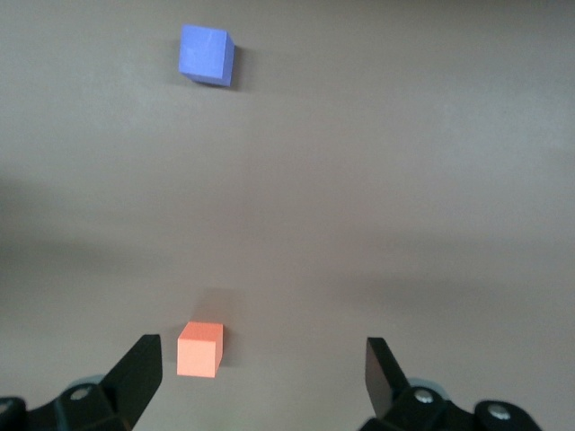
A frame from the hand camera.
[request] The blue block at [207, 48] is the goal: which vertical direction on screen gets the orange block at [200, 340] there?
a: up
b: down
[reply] a
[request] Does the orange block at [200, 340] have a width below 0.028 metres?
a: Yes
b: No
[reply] b
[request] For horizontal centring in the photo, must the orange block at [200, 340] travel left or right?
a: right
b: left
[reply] a
